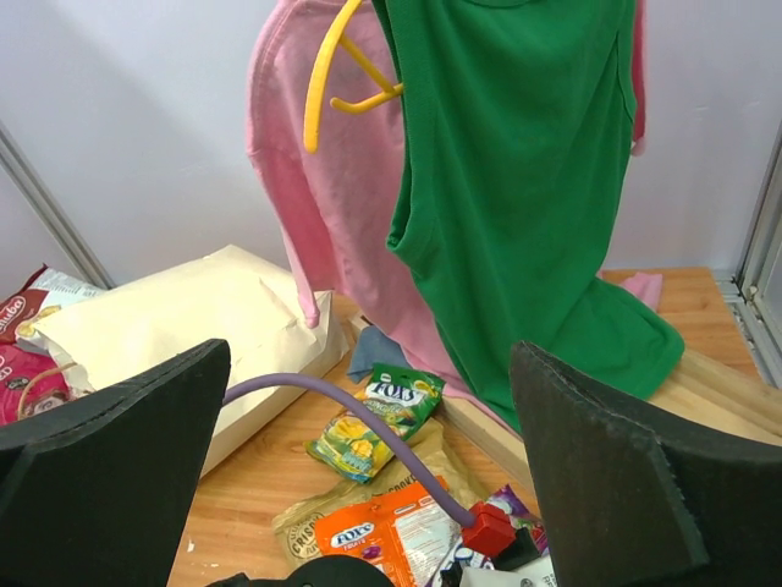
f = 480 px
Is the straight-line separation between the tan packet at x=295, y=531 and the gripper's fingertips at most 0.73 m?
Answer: yes
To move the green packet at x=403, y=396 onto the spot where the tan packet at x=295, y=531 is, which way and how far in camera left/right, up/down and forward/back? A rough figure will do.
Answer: 0.11 m left, then 0.12 m down, then 0.09 m back
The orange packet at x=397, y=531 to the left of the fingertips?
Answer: no
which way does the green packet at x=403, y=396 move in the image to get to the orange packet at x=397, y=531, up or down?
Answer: down
